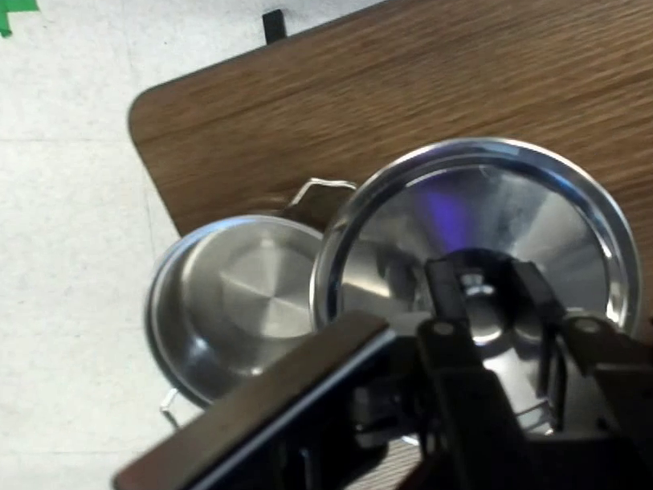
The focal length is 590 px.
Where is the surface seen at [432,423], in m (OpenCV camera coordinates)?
(0.019, 0.032, 0.104)

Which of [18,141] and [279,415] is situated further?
[18,141]

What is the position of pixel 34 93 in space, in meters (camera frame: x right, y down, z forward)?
(-0.456, -0.239, 0.980)

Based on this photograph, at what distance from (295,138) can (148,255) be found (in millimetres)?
862

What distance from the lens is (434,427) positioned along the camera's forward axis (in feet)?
0.336

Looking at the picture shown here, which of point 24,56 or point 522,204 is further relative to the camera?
point 24,56

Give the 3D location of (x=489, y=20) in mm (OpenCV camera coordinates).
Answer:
(67, -93, 237)

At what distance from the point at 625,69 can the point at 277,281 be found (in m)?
0.176

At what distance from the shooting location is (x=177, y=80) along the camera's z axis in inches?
10.03

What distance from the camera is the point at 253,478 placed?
8.9 cm

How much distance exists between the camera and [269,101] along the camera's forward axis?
0.254 metres

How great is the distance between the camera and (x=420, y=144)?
254 mm

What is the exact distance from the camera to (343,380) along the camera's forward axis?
10.9 centimetres

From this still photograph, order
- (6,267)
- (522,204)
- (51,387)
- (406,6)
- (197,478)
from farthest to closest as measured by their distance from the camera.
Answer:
(51,387), (6,267), (406,6), (522,204), (197,478)

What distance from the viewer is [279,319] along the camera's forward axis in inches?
10.70

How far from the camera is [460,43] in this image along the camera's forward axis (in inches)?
9.47

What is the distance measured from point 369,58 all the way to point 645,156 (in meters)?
0.128

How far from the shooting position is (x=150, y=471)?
0.088 m

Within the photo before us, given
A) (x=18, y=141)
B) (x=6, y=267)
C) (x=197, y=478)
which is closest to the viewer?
(x=197, y=478)

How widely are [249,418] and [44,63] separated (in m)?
1.011

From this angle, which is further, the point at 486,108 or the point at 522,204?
the point at 486,108

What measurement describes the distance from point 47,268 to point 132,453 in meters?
0.413
